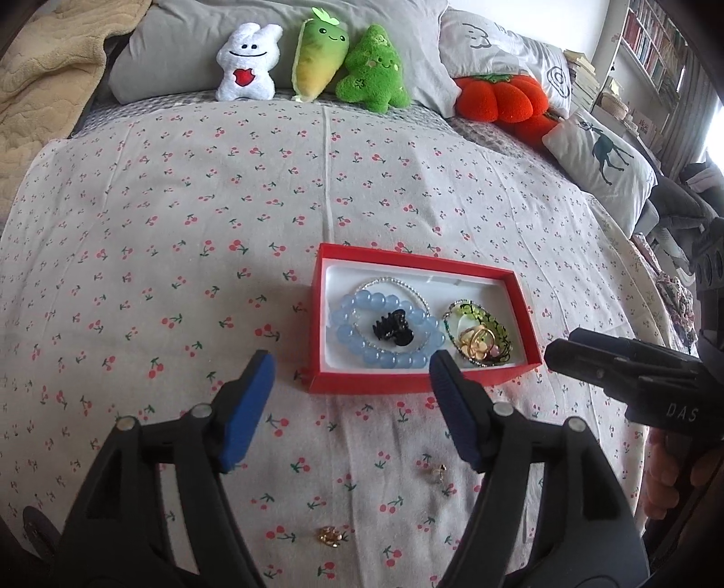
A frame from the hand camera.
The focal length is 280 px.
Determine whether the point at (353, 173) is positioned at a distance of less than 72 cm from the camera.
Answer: yes
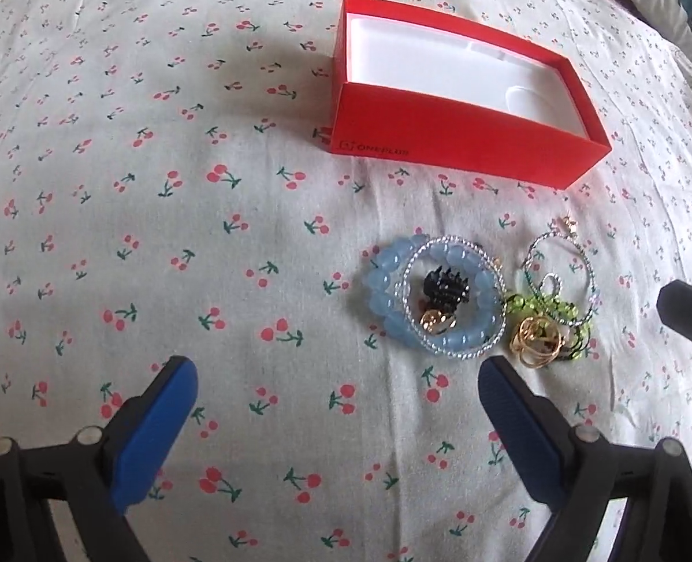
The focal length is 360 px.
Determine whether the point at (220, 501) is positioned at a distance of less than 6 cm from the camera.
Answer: no
